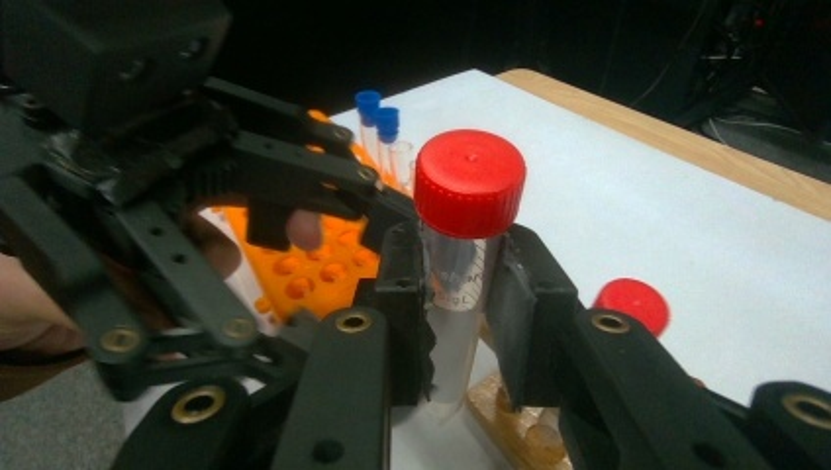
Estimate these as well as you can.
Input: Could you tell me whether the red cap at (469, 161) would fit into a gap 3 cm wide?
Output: yes
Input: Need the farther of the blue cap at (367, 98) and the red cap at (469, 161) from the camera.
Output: the blue cap
